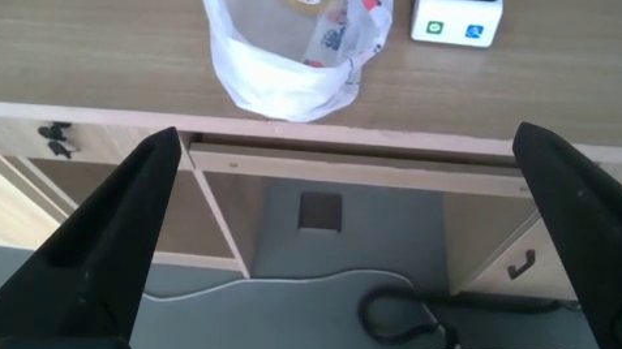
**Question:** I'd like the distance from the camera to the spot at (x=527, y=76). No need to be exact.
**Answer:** 19 inches

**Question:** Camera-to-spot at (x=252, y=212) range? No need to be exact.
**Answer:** 41 inches

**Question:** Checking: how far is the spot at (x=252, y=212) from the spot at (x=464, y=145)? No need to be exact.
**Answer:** 26 inches

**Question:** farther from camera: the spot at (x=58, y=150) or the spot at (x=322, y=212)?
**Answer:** the spot at (x=322, y=212)

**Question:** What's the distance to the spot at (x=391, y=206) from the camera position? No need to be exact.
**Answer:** 47 inches

